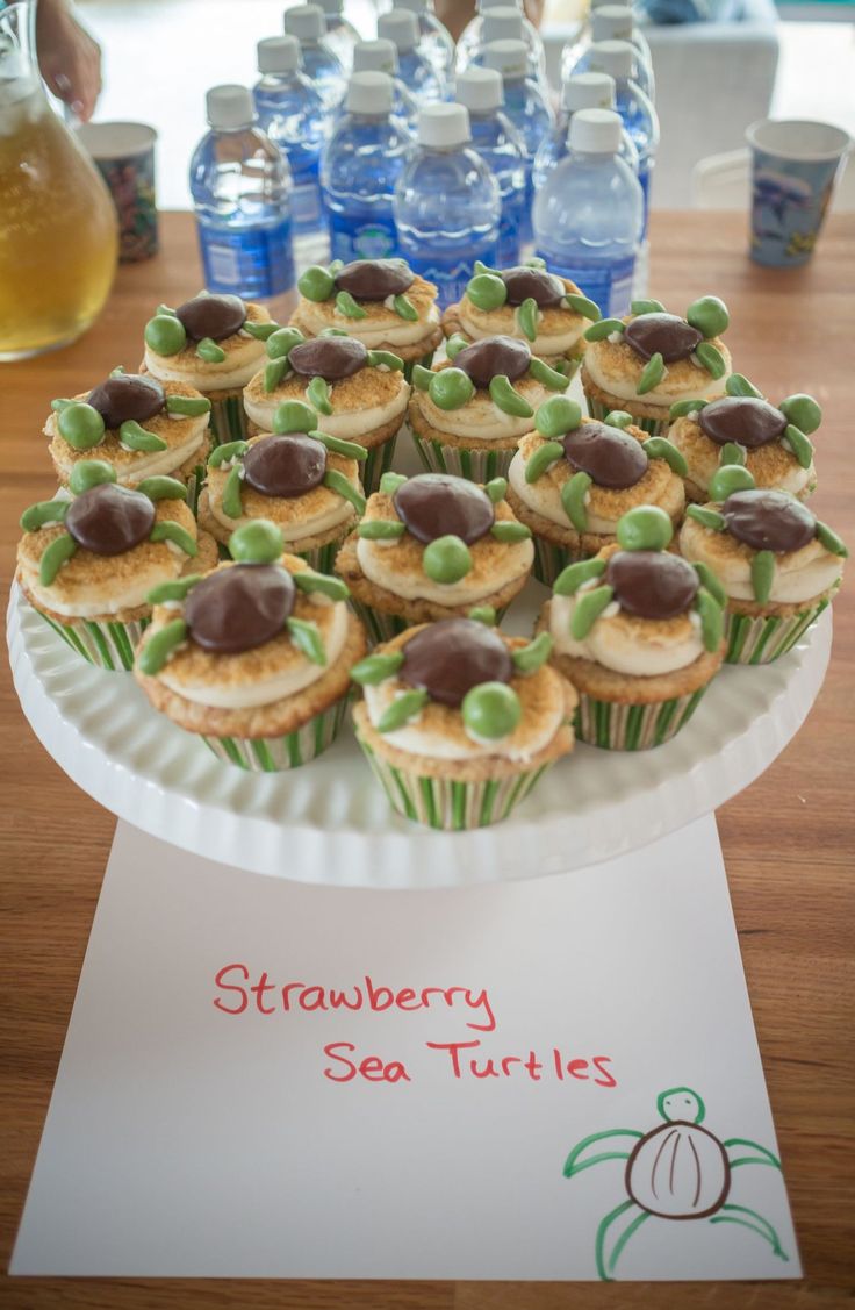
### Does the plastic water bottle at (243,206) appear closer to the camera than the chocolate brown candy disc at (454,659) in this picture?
No

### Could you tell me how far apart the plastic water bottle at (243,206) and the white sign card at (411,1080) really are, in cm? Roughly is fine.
48 cm

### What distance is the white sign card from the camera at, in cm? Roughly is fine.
53 cm

